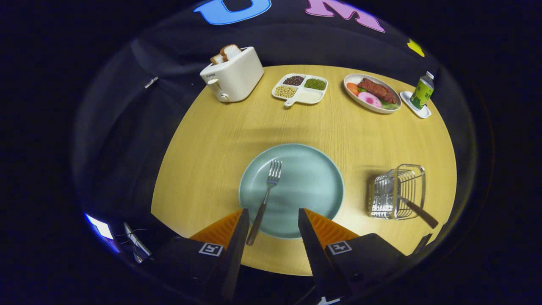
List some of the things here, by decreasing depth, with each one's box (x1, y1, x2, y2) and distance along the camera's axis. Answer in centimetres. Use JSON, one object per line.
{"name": "white divided tray", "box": [271, 73, 329, 107], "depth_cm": 35.9}
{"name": "oval food plate", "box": [343, 74, 402, 114], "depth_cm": 34.8}
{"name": "white toaster", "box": [200, 47, 264, 103], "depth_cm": 33.0}
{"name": "fork", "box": [246, 160, 282, 245], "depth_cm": 28.9}
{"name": "teal plate", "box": [239, 144, 344, 238], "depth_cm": 26.8}

